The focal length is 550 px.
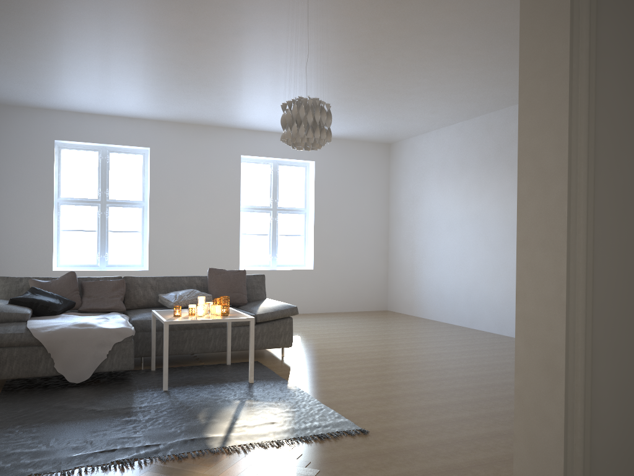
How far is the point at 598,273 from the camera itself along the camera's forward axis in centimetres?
118

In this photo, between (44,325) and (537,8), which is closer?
(537,8)

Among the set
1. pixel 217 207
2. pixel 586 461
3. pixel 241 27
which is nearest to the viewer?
pixel 586 461

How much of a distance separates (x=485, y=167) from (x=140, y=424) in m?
5.42

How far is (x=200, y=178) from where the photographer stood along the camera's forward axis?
7.95 m

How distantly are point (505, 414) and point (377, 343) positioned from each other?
258 centimetres

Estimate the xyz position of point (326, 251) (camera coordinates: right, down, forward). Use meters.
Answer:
(0.15, 0.08, 8.77)

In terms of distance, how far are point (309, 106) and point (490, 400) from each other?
237 centimetres

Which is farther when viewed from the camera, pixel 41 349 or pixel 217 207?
pixel 217 207

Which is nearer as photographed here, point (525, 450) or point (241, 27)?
point (525, 450)

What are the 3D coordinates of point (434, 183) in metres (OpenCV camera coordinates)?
(1.73, -0.93, 8.08)

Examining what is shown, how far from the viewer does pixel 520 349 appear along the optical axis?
127 cm

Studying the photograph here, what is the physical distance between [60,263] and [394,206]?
5103 mm

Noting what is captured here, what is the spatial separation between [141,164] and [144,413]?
5179mm

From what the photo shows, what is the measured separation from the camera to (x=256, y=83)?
5.86 m

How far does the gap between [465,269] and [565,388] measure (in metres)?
6.42

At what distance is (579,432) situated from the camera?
1.15m

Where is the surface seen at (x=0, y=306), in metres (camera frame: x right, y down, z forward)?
(-2.45, 0.46, 4.26)

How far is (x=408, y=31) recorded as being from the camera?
4408 mm

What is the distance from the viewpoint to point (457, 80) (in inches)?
224

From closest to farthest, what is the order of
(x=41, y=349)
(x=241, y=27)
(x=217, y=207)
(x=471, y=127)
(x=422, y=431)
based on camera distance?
(x=422, y=431)
(x=41, y=349)
(x=241, y=27)
(x=471, y=127)
(x=217, y=207)

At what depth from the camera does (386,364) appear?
16.3ft

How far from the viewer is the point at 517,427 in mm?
1272
